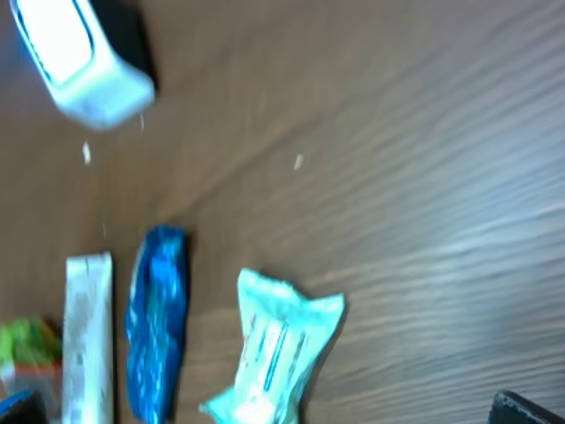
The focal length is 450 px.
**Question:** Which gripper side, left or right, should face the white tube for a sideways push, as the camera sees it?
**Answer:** Left

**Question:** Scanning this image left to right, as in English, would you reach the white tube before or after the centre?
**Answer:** Before

